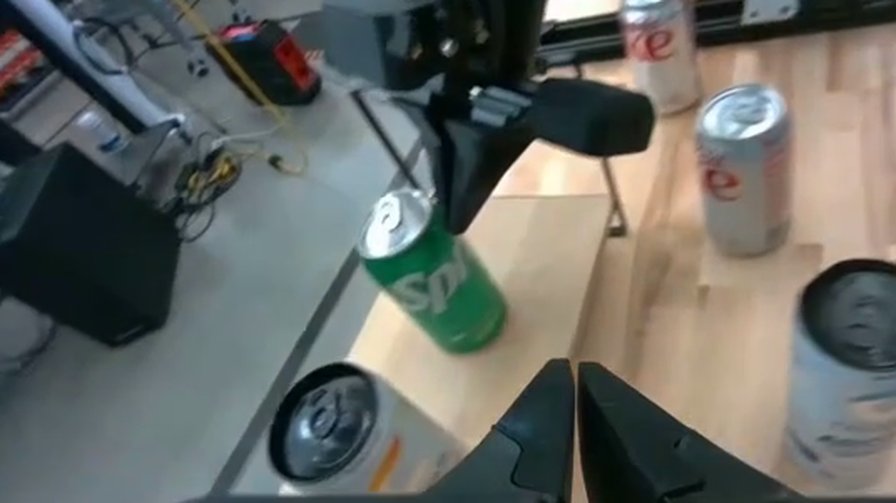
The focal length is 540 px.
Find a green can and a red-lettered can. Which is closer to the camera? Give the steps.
Green can: at (422, 261), depth ≈ 33.7 cm
Red-lettered can: at (662, 24), depth ≈ 48.4 cm
Comparison: 33.7 < 48.4
Closer: green can
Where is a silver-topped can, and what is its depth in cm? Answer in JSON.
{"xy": [355, 443], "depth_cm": 21.8}
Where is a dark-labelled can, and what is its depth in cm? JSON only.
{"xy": [871, 316], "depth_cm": 22.0}
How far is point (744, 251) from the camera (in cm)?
42.8
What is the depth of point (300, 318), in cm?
184.0
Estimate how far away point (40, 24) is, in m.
2.467
